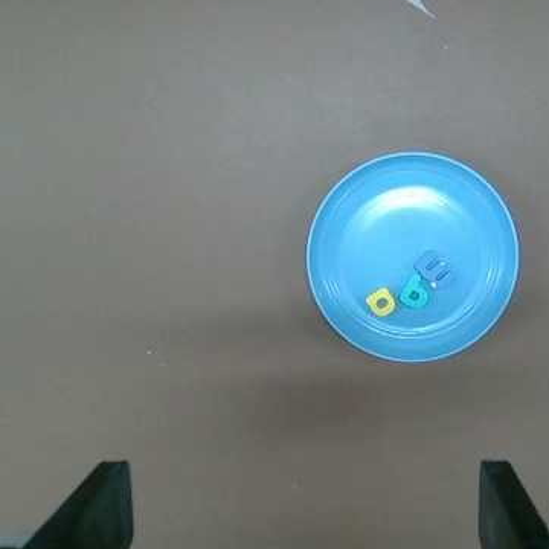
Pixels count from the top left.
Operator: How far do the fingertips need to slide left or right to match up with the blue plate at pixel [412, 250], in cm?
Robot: Approximately 7.5cm right.
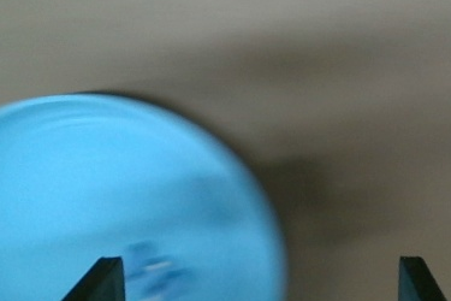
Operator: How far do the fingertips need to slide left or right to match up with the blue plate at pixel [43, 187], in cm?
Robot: Approximately 12.6cm left.
